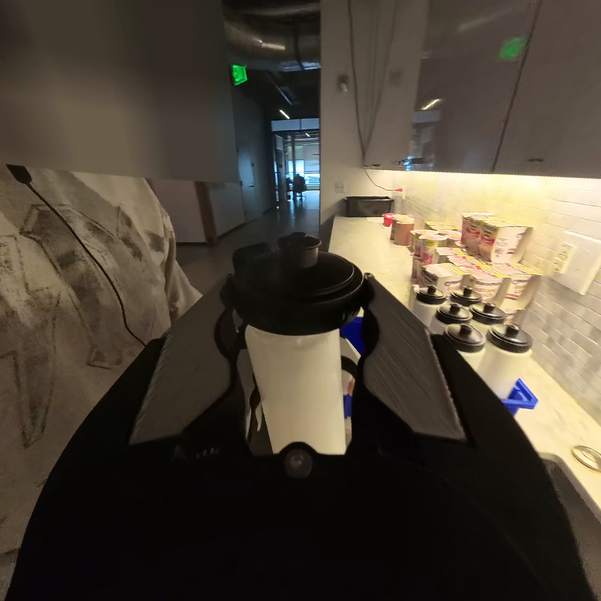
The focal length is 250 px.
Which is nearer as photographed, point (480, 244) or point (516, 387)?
point (516, 387)

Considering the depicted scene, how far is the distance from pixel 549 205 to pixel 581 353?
38.1 cm

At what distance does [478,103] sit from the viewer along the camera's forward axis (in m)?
0.395

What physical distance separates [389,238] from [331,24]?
7.245ft

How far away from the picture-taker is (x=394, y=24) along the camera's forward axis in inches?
89.71

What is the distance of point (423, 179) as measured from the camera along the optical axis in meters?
1.707

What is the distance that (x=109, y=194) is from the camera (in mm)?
244

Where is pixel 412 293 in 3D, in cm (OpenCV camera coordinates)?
(39.5, -2.4, 89.2)

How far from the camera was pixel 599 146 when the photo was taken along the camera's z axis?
209 millimetres

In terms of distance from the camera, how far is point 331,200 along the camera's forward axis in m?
3.070

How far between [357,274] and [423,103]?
0.771 meters

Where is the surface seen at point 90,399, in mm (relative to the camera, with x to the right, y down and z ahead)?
(-155, 73, 186)

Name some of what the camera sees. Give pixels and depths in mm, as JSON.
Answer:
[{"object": "bottle", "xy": [295, 383], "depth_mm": 138}, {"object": "blue bin", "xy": [520, 398], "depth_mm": 473}, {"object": "spout", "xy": [302, 253], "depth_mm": 115}]

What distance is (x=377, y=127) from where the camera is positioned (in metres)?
2.648

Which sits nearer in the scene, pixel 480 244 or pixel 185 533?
pixel 185 533

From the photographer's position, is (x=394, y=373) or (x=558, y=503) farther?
(x=394, y=373)

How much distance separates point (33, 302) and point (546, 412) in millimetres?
835

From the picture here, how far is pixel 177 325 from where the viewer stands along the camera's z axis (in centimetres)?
9.5
